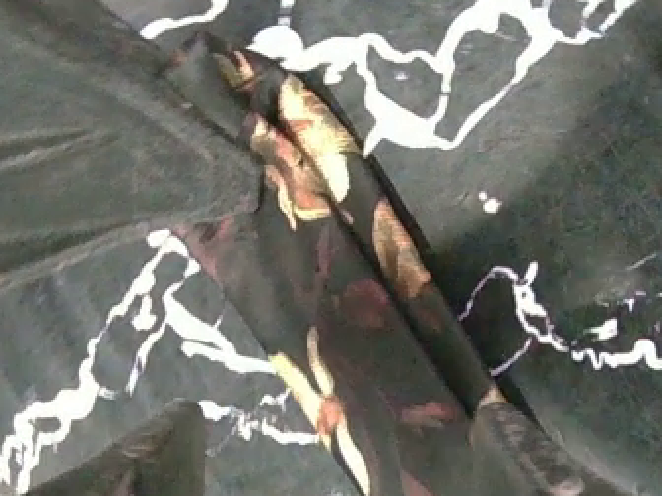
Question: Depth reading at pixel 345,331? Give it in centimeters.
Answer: 18.4 cm

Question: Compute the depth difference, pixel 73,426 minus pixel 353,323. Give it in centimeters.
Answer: 5.3 cm

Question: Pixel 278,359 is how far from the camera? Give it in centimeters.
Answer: 19.4 cm

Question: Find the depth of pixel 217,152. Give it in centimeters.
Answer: 16.8 cm

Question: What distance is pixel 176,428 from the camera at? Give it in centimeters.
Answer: 15.3 cm

